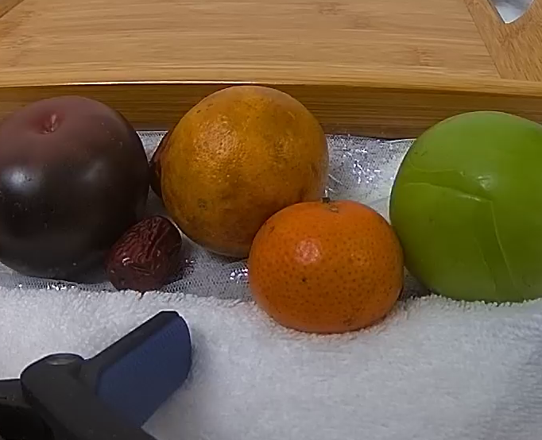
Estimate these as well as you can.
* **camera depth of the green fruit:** 5.5 inches
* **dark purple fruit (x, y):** 58,187
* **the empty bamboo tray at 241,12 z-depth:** 12.7 inches
